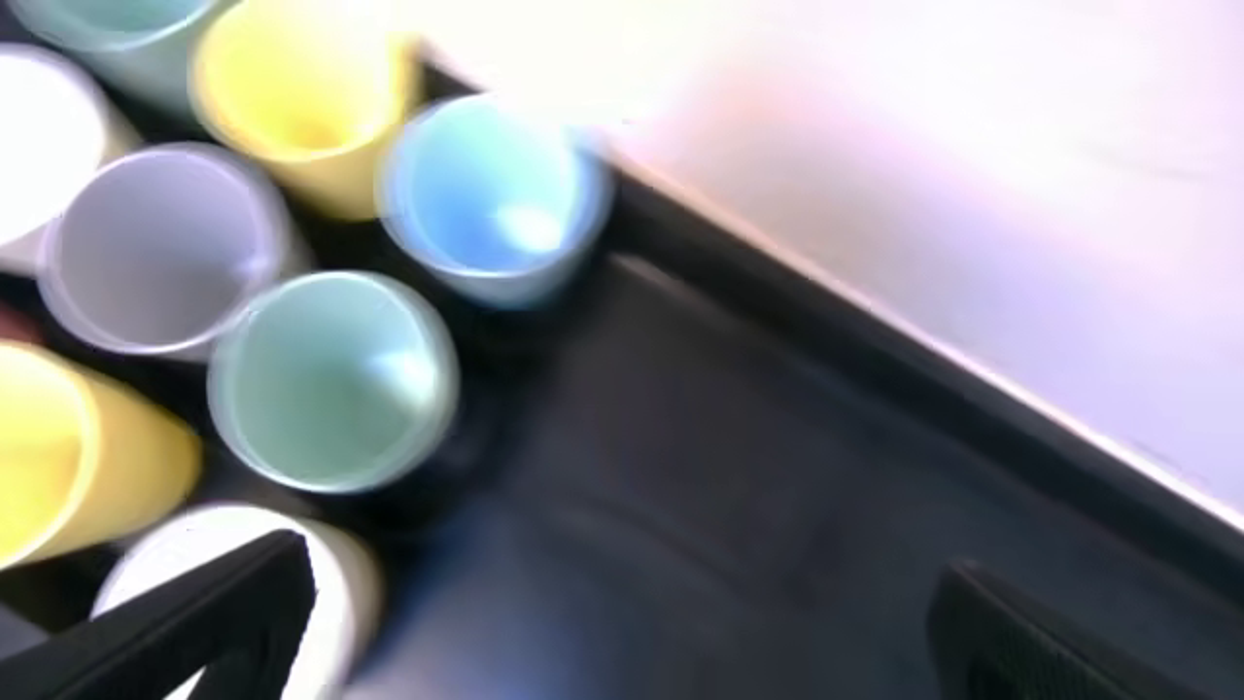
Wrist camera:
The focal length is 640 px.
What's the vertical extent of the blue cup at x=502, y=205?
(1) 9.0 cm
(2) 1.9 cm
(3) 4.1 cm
1
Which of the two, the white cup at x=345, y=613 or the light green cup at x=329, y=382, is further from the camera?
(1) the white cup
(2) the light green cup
2
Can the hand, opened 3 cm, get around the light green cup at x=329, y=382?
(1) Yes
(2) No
2
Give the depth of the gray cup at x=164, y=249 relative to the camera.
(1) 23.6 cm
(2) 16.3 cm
1
